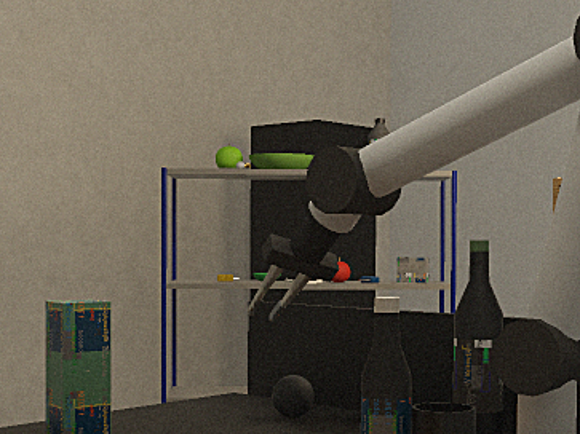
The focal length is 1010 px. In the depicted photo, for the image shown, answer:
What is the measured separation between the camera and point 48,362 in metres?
1.508

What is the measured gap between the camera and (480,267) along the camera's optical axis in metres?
1.516

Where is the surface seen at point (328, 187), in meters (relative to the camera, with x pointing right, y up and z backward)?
(0.055, 0.042, -1.440)

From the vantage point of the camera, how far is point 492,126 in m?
1.301

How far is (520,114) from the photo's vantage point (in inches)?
50.26

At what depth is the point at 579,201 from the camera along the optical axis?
1.210 metres

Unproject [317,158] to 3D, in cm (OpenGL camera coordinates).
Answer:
(4.0, 8.4, -145.6)

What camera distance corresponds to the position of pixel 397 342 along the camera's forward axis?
1162 millimetres

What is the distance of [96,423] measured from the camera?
149.3 centimetres

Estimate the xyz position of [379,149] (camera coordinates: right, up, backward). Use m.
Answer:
(0.125, 0.095, -1.406)

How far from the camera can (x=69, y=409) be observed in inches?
57.82

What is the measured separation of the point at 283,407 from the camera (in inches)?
65.23
